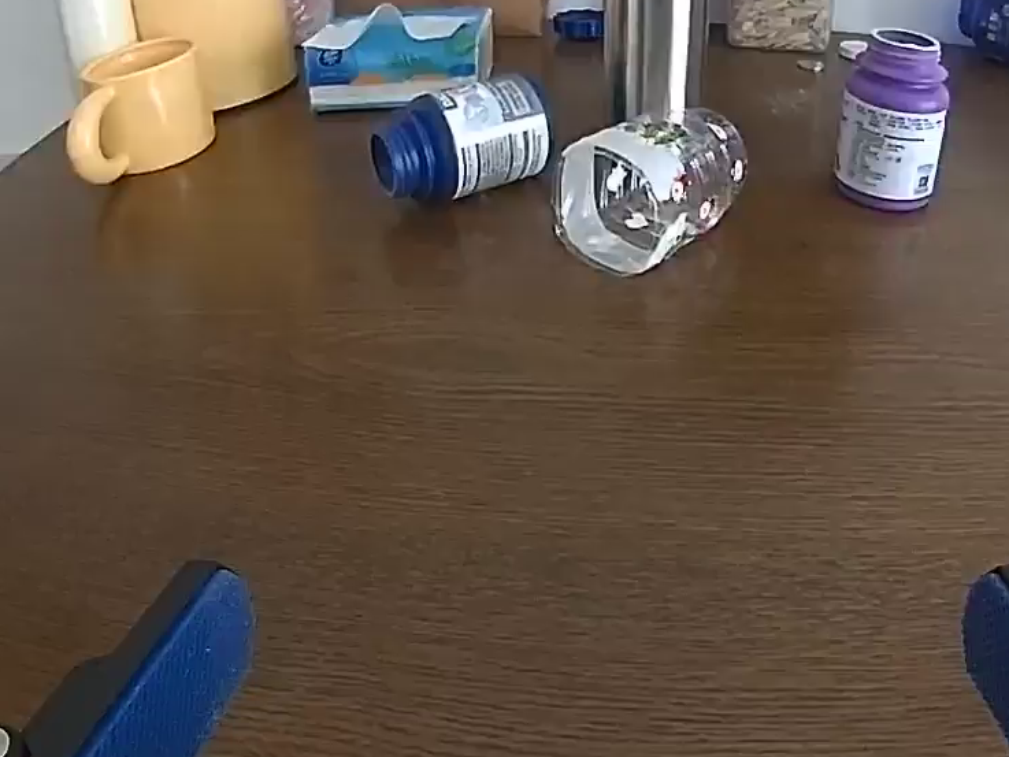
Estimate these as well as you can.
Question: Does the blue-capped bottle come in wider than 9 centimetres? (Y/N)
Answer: N.

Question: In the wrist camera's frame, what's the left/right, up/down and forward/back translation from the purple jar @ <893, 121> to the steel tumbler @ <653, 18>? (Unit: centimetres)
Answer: Left by 13.7 centimetres / up by 6.1 centimetres / forward by 1.3 centimetres.

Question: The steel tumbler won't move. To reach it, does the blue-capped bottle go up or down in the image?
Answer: Up.

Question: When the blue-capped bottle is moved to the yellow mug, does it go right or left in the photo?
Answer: Left.

